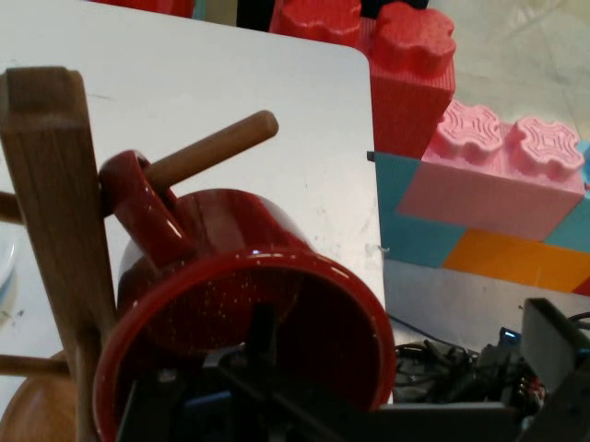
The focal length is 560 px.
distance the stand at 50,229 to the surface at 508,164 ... 902 mm.
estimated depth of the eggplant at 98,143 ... No eggplant in this image.
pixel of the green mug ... Can't see any green mug.
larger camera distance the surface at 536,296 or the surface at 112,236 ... The surface at 536,296.
